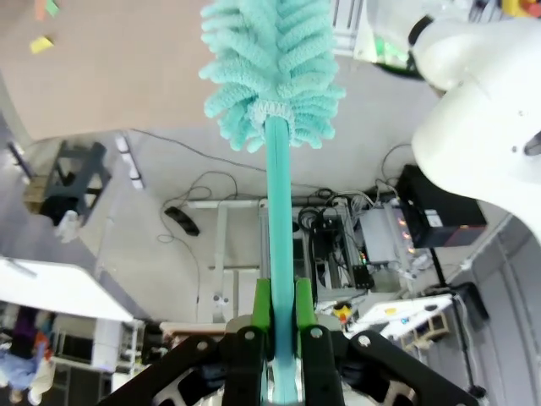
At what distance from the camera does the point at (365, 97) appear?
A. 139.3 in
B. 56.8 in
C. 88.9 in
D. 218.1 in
B
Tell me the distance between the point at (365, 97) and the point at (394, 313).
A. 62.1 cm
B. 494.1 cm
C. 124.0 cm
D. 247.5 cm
C
